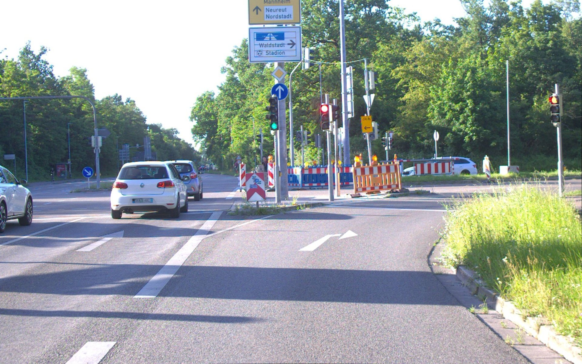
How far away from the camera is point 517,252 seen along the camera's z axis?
1169cm

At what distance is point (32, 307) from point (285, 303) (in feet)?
8.90

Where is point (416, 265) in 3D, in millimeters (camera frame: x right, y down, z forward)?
(1867, 1265, 15179)

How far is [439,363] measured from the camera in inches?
308

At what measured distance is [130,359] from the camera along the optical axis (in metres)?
8.14

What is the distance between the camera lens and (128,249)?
720 inches

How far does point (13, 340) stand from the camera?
29.8ft

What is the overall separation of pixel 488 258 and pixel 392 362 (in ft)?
15.5

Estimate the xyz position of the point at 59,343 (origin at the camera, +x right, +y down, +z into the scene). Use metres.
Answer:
(-1.93, 1.38, 8.74)

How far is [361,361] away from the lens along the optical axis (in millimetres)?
7995

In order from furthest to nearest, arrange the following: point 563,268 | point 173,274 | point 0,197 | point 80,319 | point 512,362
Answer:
point 0,197
point 173,274
point 563,268
point 80,319
point 512,362

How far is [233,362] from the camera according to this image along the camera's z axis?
792 cm

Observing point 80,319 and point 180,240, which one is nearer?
point 80,319

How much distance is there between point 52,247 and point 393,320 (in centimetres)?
1009

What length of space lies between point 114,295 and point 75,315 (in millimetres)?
1578

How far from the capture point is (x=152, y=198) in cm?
2619

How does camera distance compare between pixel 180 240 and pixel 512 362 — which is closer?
pixel 512 362

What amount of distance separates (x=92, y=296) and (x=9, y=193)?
35.8ft

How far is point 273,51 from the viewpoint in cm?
3527

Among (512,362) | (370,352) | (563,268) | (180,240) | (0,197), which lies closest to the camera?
(512,362)

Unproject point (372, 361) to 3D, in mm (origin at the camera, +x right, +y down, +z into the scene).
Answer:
(634, 1383, 7903)

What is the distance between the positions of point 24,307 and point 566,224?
8111 mm
